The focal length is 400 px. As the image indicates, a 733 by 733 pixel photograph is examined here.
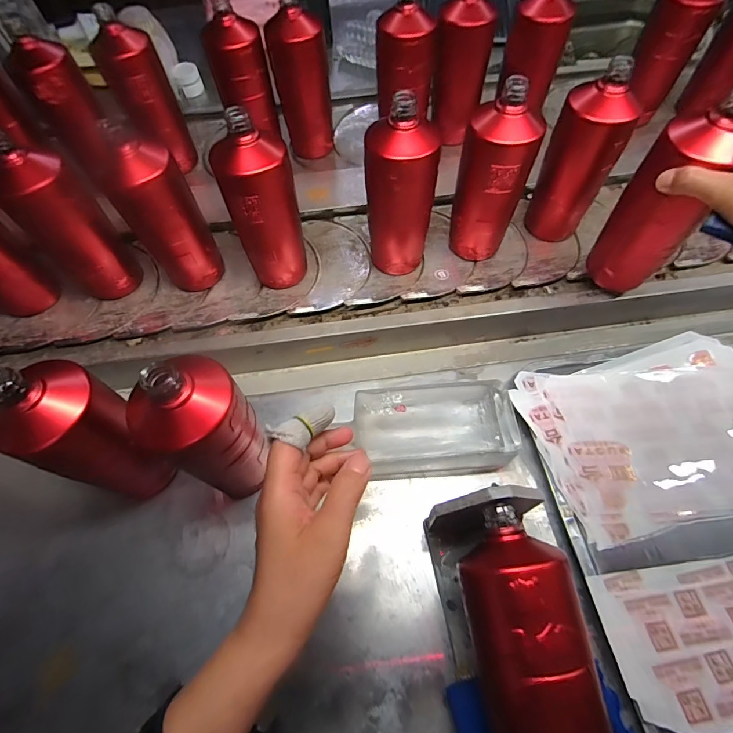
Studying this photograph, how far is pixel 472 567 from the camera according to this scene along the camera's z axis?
31.1cm

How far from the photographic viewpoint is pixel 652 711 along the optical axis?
0.330 m

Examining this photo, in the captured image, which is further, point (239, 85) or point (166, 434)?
point (239, 85)

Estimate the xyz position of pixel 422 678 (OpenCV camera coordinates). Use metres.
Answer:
(0.051, 0.284, 0.363)

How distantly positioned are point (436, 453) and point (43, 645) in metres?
0.426

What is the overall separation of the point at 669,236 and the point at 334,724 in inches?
22.59

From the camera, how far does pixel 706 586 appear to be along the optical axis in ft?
1.279

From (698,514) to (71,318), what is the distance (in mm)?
800

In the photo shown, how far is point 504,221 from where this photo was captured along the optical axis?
1.729 ft

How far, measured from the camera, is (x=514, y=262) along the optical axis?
0.567 metres

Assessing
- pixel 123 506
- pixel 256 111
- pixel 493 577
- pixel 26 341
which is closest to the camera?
pixel 493 577

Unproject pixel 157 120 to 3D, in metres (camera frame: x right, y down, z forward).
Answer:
(-0.316, -0.372, 0.603)

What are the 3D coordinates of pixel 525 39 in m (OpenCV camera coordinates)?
(0.224, -0.460, 0.562)

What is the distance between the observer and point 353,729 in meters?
0.346

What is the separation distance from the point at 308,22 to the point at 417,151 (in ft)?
1.007

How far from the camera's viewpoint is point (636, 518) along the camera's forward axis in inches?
16.60

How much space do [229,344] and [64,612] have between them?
31.9 cm

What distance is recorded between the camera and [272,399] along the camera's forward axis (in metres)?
0.510

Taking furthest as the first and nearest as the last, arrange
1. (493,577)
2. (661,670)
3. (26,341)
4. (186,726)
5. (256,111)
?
(256,111) > (26,341) > (661,670) > (493,577) > (186,726)

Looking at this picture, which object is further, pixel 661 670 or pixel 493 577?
pixel 661 670

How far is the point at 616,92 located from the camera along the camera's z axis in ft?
1.400

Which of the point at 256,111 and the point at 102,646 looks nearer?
the point at 102,646

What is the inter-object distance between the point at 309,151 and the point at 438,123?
0.218m
